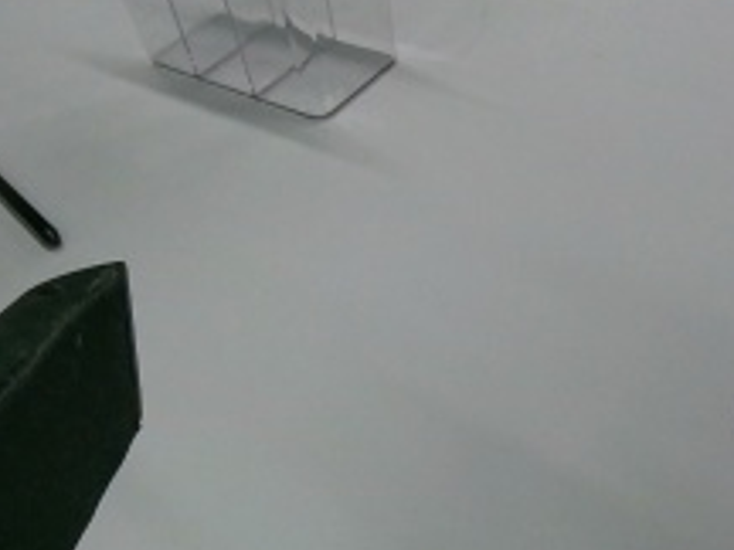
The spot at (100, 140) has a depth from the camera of 34 centimetres.
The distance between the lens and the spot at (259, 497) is 21 centimetres.
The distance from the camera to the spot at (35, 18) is 45 centimetres.
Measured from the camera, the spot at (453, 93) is 33 centimetres away.
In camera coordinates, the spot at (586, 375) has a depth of 22 centimetres.
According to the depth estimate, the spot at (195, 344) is 25 centimetres from the camera.
